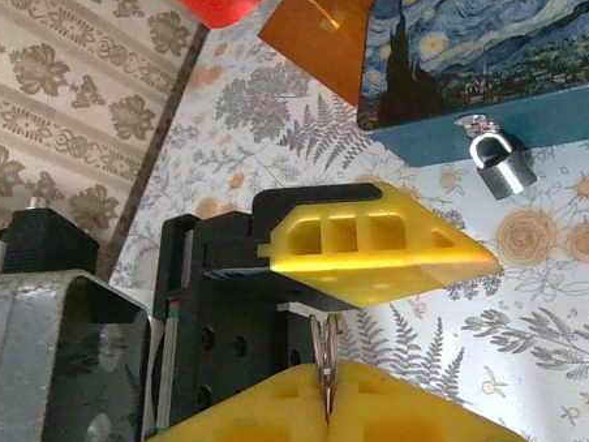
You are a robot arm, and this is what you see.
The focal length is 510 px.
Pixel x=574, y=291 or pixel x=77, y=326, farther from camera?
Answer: pixel x=574, y=291
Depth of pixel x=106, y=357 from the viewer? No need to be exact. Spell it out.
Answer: eleven centimetres
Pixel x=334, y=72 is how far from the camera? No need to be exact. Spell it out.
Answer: fifty centimetres
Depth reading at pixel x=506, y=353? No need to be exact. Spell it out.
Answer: thirty-three centimetres
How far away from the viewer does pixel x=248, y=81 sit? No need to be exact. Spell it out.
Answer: sixty-two centimetres
